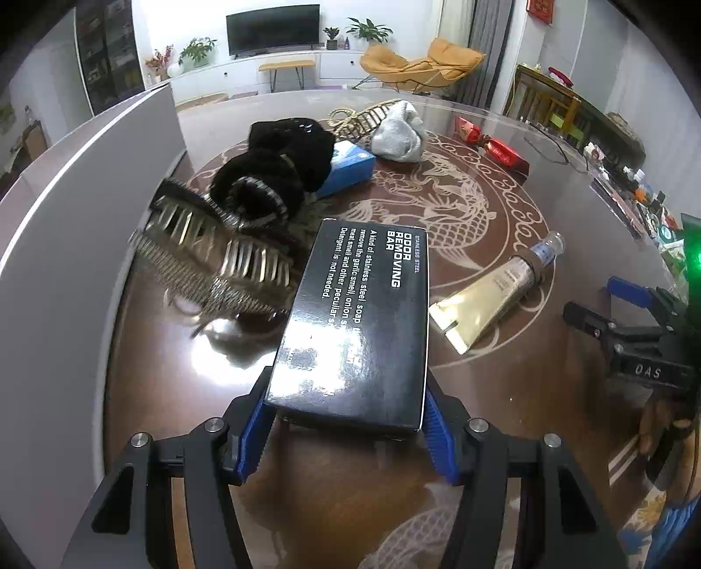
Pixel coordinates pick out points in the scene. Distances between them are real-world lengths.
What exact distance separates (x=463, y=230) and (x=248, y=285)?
0.166 metres

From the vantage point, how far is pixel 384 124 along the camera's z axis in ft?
0.690

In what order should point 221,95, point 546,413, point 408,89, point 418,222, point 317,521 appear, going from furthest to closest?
point 221,95
point 408,89
point 418,222
point 546,413
point 317,521

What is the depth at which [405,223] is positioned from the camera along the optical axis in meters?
0.193

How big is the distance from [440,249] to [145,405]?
8.55 inches

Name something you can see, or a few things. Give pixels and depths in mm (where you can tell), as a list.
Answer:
- grey panel (66,245)
- blue carton (348,169): 197 mm
- grey cloth (401,131): 207 mm
- black box (357,320): 106 mm
- gold tube (486,291): 149 mm
- red foil packet (495,149): 265 mm

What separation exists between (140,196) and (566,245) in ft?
1.338

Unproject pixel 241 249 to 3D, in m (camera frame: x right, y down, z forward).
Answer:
(-0.051, -0.027, 0.126)

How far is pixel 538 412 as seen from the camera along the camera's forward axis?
121 millimetres

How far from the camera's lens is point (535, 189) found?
0.835 ft

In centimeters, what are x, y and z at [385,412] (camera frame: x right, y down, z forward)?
(1.4, 3.7, 8.6)

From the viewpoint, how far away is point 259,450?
8.0 centimetres

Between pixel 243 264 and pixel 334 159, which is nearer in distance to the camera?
pixel 243 264

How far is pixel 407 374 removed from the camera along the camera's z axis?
9.2 cm

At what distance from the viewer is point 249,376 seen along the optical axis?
130mm

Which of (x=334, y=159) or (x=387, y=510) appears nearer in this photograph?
(x=387, y=510)

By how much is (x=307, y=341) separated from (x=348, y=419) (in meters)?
0.033

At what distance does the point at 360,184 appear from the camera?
0.716 ft
